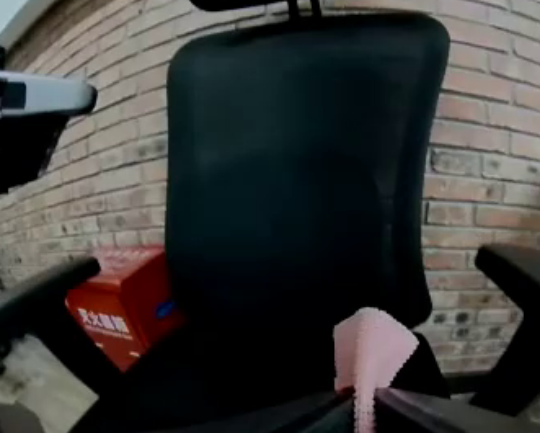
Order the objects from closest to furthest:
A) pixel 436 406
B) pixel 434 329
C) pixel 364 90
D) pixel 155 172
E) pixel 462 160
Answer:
pixel 436 406, pixel 364 90, pixel 462 160, pixel 434 329, pixel 155 172

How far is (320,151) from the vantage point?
412 millimetres

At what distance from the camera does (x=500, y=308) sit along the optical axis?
1.479ft

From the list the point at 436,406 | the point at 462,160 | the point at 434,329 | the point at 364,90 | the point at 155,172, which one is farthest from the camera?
the point at 155,172

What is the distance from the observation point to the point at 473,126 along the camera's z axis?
423mm

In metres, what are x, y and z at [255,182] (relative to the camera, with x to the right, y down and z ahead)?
(-0.027, -0.061, 0.461)

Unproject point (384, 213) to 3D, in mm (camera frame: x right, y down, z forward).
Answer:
(173, -9, 355)

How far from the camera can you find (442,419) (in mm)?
45

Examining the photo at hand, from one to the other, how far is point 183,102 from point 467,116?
610mm

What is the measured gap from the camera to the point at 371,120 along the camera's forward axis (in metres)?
0.379

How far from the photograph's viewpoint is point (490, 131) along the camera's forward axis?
41.0cm

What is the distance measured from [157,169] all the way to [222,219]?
366 mm

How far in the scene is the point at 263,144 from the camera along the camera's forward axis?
1.513ft

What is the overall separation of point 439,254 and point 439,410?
22.60 inches

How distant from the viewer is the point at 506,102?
0.382m

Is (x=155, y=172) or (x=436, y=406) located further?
(x=155, y=172)

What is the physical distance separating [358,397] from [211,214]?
1.405ft

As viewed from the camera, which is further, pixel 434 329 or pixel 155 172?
pixel 155 172

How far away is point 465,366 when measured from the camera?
0.518 meters

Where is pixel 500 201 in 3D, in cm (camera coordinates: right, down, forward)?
(53.3, -6.1, 42.1)

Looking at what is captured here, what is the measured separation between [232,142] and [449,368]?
87.3 centimetres

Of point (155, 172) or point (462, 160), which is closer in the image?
point (462, 160)

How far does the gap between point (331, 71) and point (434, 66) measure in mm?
179
